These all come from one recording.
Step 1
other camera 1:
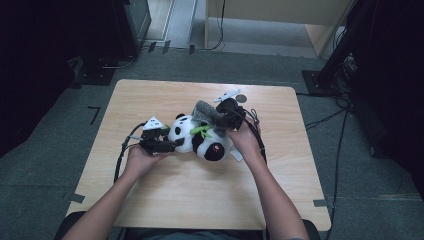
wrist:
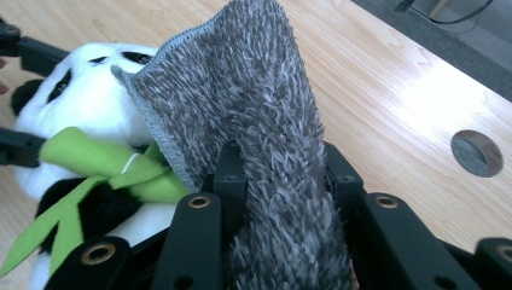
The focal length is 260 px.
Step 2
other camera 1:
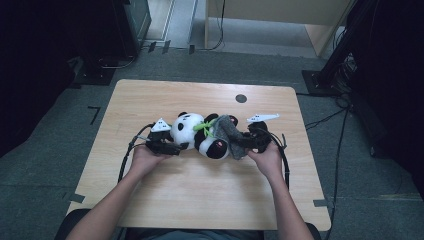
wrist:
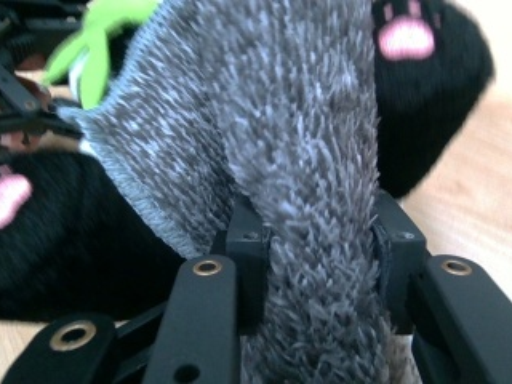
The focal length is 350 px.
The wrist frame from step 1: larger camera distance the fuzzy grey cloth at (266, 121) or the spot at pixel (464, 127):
the spot at pixel (464, 127)
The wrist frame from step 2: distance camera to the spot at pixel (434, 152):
11.8 centimeters
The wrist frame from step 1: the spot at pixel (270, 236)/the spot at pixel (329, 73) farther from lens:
the spot at pixel (329, 73)
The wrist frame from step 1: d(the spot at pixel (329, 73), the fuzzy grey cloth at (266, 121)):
21.9 centimeters
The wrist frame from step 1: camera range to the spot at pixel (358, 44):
30.0 centimeters
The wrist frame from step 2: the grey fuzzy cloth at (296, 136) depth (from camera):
7.7 centimeters
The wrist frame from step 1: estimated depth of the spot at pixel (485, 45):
123.6 centimeters
